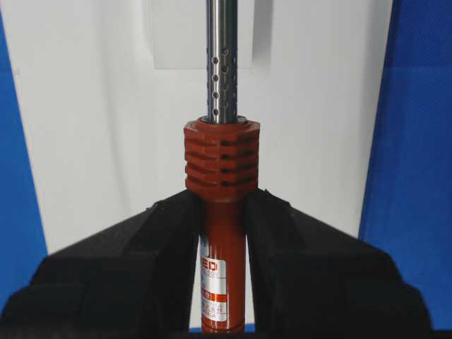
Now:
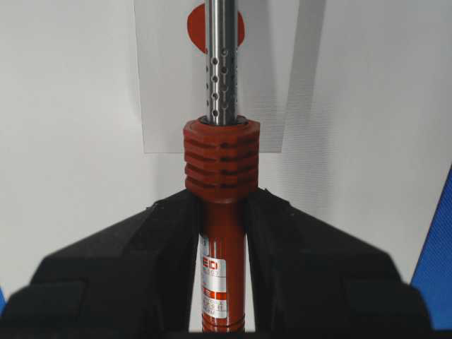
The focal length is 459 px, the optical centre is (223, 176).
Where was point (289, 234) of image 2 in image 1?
on the gripper
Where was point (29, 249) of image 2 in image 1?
[60, 157]
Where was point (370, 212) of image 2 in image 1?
[326, 120]
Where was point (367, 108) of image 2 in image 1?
[314, 28]
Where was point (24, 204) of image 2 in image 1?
[59, 114]
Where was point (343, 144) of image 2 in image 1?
[300, 59]
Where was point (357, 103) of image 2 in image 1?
[307, 24]
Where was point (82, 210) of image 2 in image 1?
[103, 119]
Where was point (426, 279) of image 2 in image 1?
[380, 187]
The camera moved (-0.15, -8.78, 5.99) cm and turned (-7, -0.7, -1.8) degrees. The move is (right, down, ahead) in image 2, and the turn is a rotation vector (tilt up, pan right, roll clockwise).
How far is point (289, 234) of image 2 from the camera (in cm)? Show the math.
Same point in image 1: it moves with the camera, so can't triangulate
Estimated depth: about 9.9 cm
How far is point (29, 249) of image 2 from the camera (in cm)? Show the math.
Same point in image 1: (60, 157)
Lens distortion: small
Without the rotation = (60, 157) rotated by (7, 0.7, 1.8) degrees = (66, 95)
Disparity in y = 95 - 249 = -154 px
Pixels from centre = 95 - 176 = -81 px
Depth = (focal length * move down - pixels from centre * move ahead) / disparity = (459 * (-8.78) - (-81) * 5.99) / (-154) = (-4030.02 - (-485.19)) / (-154) = -3544.83 / (-154) = 23.0 cm
